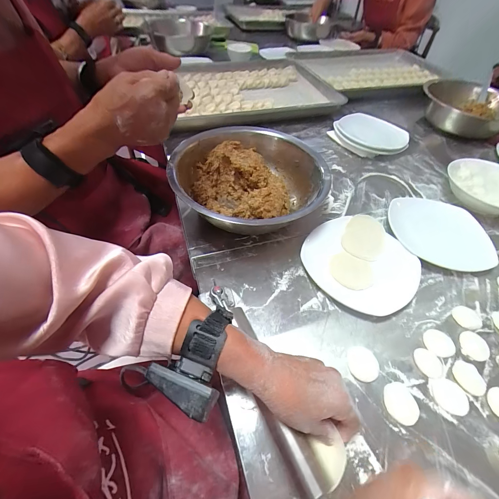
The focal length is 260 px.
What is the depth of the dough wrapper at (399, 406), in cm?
31.9
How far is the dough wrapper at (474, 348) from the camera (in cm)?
37.2
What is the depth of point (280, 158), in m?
0.459
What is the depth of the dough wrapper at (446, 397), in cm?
32.8
